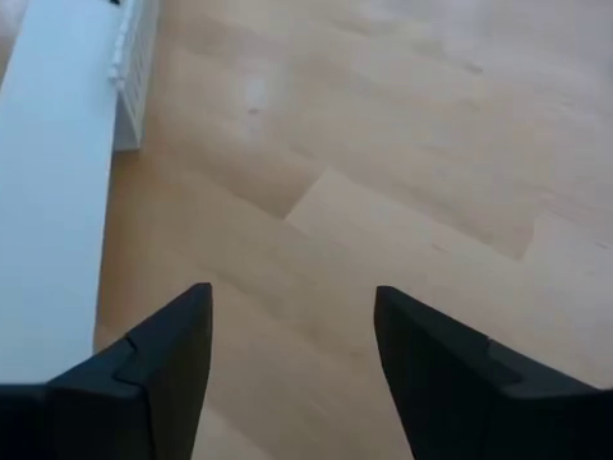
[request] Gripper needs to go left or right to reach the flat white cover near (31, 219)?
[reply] Left.
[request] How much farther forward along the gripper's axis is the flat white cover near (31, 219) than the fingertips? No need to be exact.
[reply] ~2 inches.
